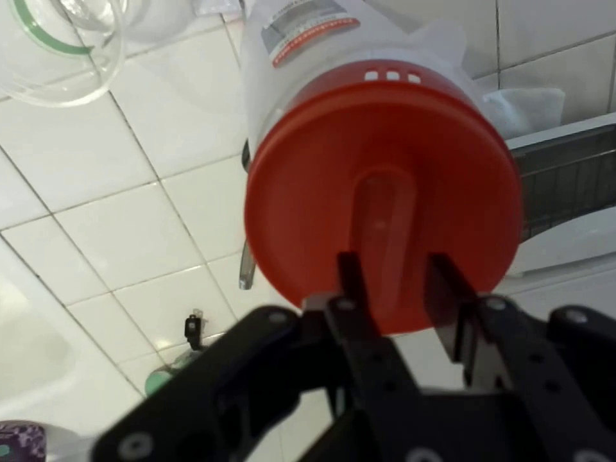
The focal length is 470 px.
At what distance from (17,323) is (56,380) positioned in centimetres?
19.3

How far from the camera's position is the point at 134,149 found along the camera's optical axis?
43.2 cm

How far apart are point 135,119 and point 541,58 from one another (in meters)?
0.37

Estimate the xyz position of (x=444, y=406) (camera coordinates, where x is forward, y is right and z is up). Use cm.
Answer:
(9.0, 2.6, -3.4)

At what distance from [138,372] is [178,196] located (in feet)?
0.90

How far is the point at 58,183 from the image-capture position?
44.2cm

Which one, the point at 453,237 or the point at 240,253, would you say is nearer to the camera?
the point at 453,237

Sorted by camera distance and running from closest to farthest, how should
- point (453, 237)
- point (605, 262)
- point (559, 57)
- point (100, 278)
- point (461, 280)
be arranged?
point (461, 280) < point (453, 237) < point (605, 262) < point (559, 57) < point (100, 278)

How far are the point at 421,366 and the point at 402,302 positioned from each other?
15.7cm

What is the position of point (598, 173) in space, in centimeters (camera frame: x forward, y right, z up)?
(44.1, 27.4, 5.4)

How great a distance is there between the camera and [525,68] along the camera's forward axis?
0.43m

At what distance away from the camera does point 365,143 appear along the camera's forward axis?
17.1cm

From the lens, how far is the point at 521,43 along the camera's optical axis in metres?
0.42

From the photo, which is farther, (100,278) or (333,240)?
(100,278)

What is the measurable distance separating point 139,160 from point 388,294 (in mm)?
322

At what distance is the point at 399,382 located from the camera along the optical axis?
90 mm

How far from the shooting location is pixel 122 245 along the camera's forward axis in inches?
19.40

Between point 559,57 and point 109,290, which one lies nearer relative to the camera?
point 559,57

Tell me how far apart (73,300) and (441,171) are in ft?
1.57

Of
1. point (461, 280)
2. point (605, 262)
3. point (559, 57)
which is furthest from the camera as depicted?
point (559, 57)

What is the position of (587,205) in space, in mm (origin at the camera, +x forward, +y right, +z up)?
(468, 279, 26)

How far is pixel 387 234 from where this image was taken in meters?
0.18

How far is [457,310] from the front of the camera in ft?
0.45
